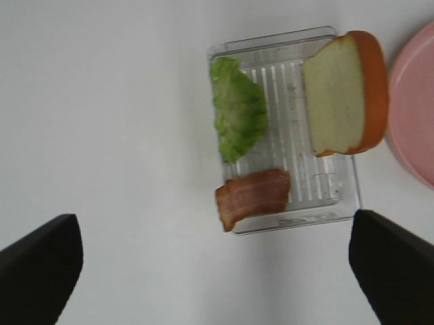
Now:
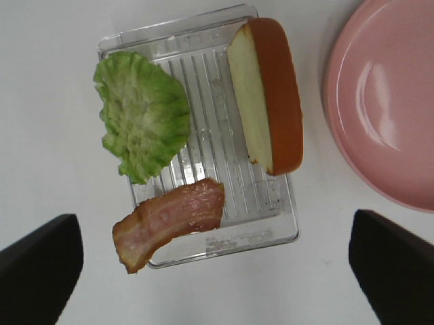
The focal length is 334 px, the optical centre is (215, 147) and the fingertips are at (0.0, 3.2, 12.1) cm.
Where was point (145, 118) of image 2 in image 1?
[231, 114]
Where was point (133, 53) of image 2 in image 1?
[233, 59]
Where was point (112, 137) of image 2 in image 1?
[220, 120]
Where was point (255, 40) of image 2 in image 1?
[358, 44]
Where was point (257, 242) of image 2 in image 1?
[323, 219]
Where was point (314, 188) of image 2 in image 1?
[368, 182]
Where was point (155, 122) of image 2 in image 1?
[238, 118]
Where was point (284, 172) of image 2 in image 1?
[365, 149]
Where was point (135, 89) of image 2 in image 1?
[228, 89]
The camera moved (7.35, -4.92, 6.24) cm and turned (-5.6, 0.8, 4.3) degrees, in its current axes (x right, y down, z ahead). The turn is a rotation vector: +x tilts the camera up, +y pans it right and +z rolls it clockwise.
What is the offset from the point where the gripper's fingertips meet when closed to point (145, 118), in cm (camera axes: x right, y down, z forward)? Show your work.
Same point in image 1: (231, 114)
Lens distortion: small
Without the rotation = (231, 114) rotated by (5.6, -0.8, -4.3) degrees = (223, 80)
Shift in x = 223 - 145 = 78 px
Pixels from centre = 223 - 215 = 8 px
Depth = (focal length * move right - pixels from centre * move ahead) / shift = (334 * 7.35 - 8 * 6.24) / 78 = (2454.9 - 49.92) / 78 = 2404.98 / 78 = 30.8 cm
Right of the camera = (x - centre x) * depth / focal length = (145 - 215) * 30.8 / 334 = -6.5 cm
Down from the camera = (y - centre y) * depth / focal length = (118 - 147) * 30.8 / 334 = -2.7 cm
Offset = (right, down, depth) - fingertips = (-6.5, -2.7, 30.8) - (0.0, 3.2, 12.1) = (-6.5, -5.9, 18.7) cm
If I closed now, would that point be between the fingertips? no
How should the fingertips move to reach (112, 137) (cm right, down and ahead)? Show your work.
Same point in image 1: (220, 120)
Lens distortion: small
Without the rotation = (220, 120) rotated by (5.6, -0.8, -4.3) degrees = (212, 87)
Shift in x = 212 - 112 = 100 px
Pixels from centre = 212 - 215 = -3 px
Depth = (focal length * move right - pixels from centre * move ahead) / shift = (334 * 7.35 - (-3) * 6.24) / 100 = (2454.9 - (-18.72)) / 100 = 2473.62 / 100 = 24.7 cm
Right of the camera = (x - centre x) * depth / focal length = (112 - 215) * 24.7 / 334 = -7.6 cm
Down from the camera = (y - centre y) * depth / focal length = (137 - 147) * 24.7 / 334 = -0.7 cm
Offset = (right, down, depth) - fingertips = (-7.6, -0.7, 24.7) - (0.0, 3.2, 12.1) = (-7.6, -3.9, 12.6) cm
If I closed now, would that point be between the fingertips? no
